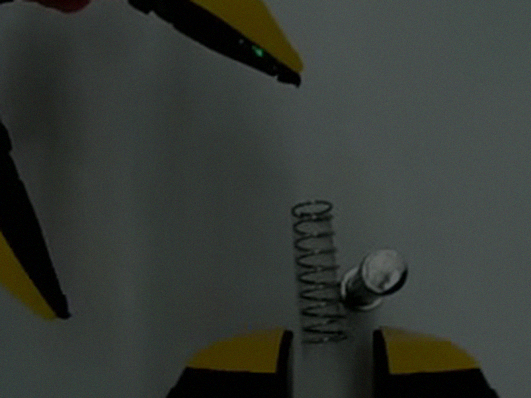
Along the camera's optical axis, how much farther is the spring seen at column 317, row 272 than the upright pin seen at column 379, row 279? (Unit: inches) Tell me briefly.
2.2 inches, approximately.
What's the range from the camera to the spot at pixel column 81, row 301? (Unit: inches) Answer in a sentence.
I'd say 6.2 inches.
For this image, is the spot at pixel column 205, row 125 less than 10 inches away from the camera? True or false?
true
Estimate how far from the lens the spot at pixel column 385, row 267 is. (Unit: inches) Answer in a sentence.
I'd estimate 3.6 inches.
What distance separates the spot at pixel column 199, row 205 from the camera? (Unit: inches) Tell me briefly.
Around 6.5 inches.
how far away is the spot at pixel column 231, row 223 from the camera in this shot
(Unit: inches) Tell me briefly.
6.3 inches or so.
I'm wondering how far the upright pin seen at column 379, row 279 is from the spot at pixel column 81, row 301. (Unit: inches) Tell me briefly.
Around 4.9 inches, point to point.
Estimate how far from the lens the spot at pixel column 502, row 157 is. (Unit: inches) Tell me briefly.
About 6.1 inches.
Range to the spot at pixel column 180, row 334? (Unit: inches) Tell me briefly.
5.9 inches.
